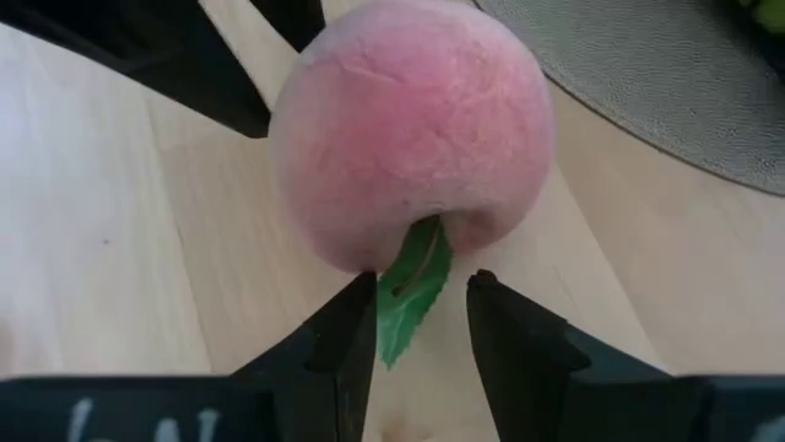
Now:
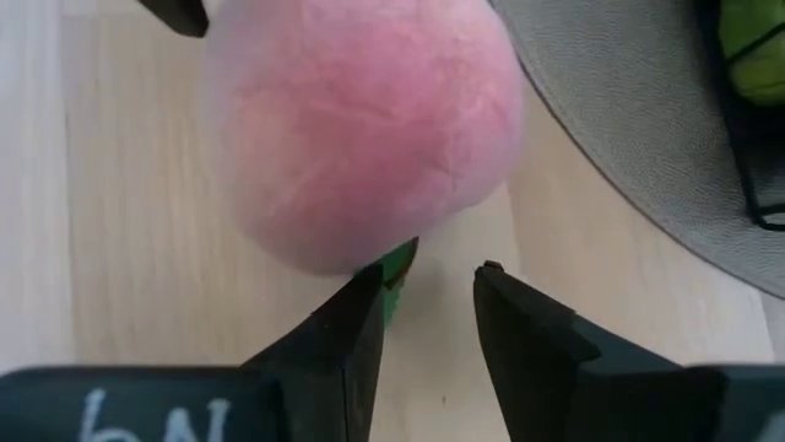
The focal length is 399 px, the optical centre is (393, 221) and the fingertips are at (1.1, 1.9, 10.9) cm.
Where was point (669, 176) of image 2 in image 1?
[727, 130]
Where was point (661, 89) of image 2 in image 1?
[690, 54]
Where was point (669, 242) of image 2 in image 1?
[756, 196]
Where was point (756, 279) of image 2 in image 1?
out of view
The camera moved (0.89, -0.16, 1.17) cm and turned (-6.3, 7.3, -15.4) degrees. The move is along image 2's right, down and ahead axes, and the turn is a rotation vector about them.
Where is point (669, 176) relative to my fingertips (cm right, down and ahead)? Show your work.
Match in image 1: (727, 130)
Lens distortion: small
Without the rotation = (727, 130) rotated by (6.3, -7.3, 15.4) degrees = (670, 174)
Parallax in y = 174 - 176 = -2 px, too small to triangulate
Depth ≈ 14.8 cm
Right of the camera ≈ 10.4 cm
Down from the camera ≈ -1.7 cm
From the fingertips = (right, down, depth) - fingertips = (10.4, -1.7, 14.8) - (1.1, 1.9, 10.9) = (9.3, -3.6, 3.9) cm
Would closing now pinch that exact spot? no
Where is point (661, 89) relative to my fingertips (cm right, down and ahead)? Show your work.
Match in image 1: (690, 54)
Lens distortion: small
Without the rotation = (690, 54) rotated by (6.3, -7.3, 15.4) degrees = (664, 94)
Parallax in y = 94 - 89 = 5 px, too small to triangulate
Depth ≈ 15.3 cm
Right of the camera = (x - centre x) · depth / focal length = (661 - 393) · 15.3 / 399 = 10.3 cm
Down from the camera = (y - centre y) · depth / focal length = (89 - 221) · 15.3 / 399 = -5.1 cm
From the fingertips = (right, down, depth) - fingertips = (10.3, -5.1, 15.3) - (1.1, 1.9, 10.9) = (9.2, -7.0, 4.4) cm
Would closing now pinch that exact spot? no
